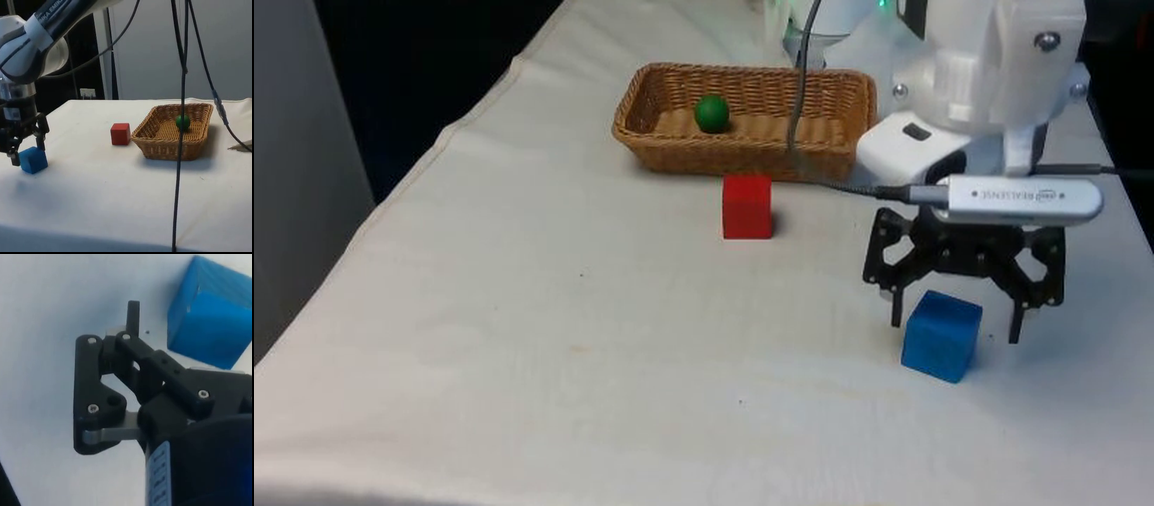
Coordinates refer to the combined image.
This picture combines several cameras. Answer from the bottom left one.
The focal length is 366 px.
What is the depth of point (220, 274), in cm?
24.5
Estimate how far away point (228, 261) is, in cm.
25.9
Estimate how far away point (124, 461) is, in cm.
41.3
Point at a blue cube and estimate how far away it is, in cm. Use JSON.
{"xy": [217, 313], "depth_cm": 22.5}
